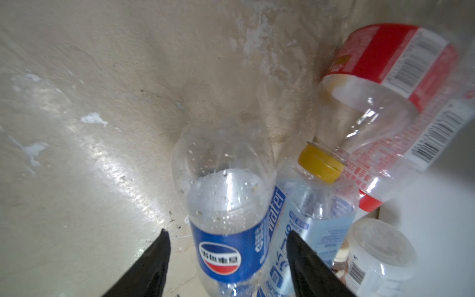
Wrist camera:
The bottle at (226, 230) lies roughly 0.01 metres from the fingertips.
